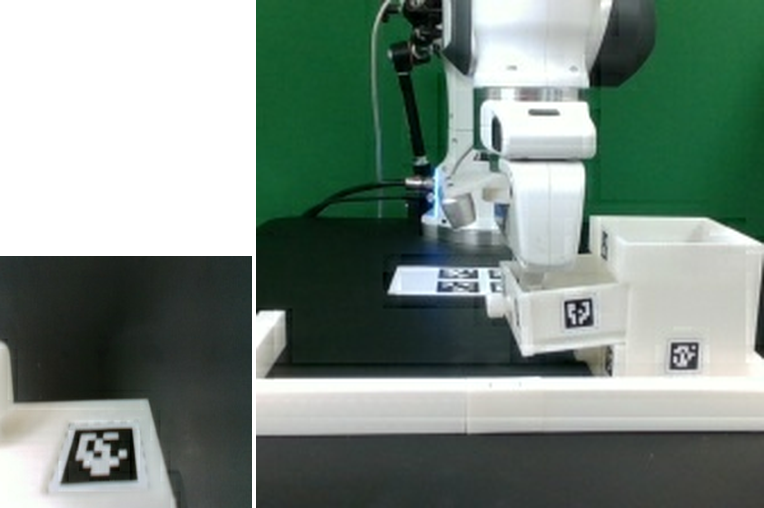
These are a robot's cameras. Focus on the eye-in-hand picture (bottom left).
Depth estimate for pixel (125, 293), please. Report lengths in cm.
I'd estimate 12.1 cm.

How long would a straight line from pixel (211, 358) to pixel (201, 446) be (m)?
0.037 m or so.

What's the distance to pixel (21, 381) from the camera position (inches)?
5.2 in or so.

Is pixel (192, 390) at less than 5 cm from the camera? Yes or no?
No

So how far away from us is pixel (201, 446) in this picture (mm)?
It's 144 mm away.

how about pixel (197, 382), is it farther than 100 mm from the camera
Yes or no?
Yes

